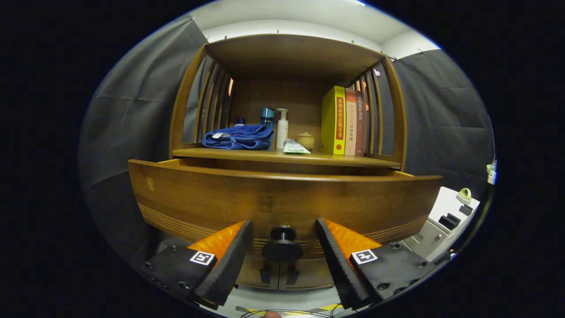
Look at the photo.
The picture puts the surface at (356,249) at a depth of 8 cm.
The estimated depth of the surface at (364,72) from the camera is 38 cm.
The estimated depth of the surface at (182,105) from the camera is 25 cm.
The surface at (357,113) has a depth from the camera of 43 cm.
